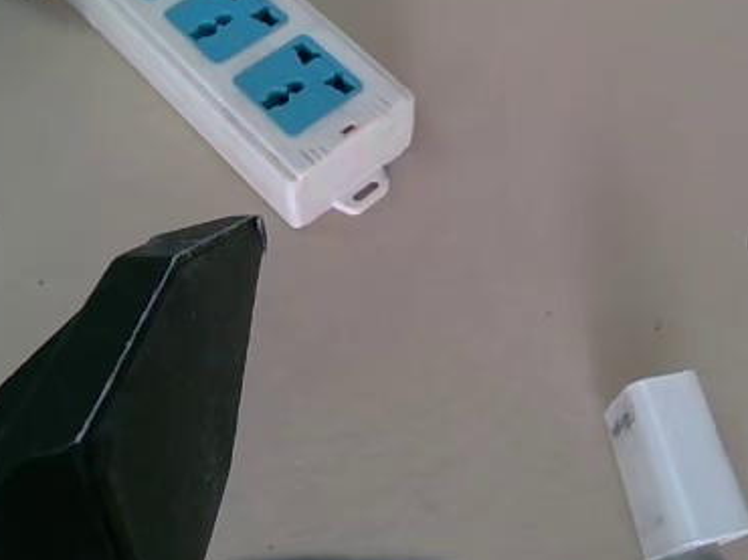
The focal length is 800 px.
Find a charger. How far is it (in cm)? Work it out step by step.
Pixel: (678, 463)
Edges: (650, 379), (701, 549)
Span in pixels = sqrt((701 - 650)^2 + (549 - 379)^2) = 177 px
True span ≈ 4.3 cm
Depth = focal length * true span / span in pixels = 800 * 4.3 / 177 = 19.4 cm
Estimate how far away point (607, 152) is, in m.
0.30
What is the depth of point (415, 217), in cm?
27.5
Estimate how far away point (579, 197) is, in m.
0.29
